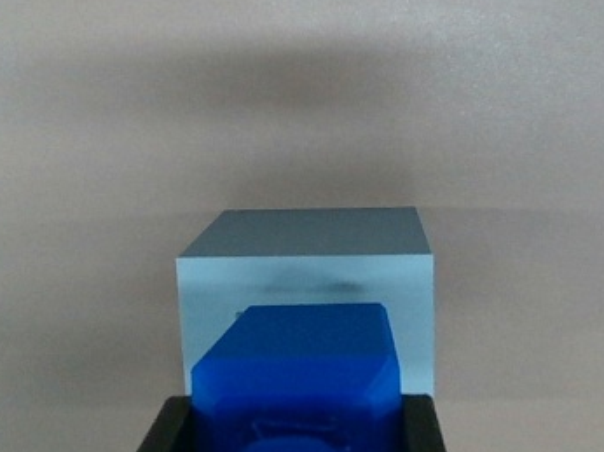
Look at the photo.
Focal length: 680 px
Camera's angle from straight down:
14°
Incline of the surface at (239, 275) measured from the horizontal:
3°
